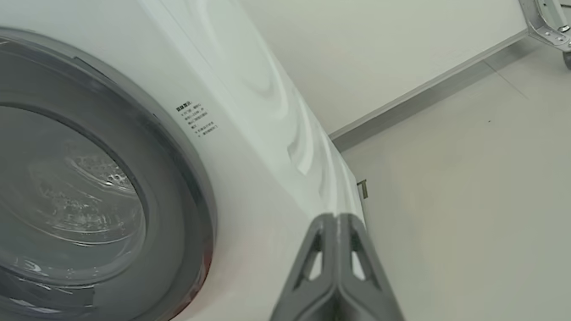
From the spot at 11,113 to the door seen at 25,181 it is 11.8 centimetres.
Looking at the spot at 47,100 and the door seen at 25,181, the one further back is the door seen at 25,181.
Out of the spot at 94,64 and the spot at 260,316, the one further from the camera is the spot at 260,316.
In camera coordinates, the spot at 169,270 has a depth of 56.1 centimetres.
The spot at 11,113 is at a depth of 50.1 centimetres.
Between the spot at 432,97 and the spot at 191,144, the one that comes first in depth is the spot at 191,144.
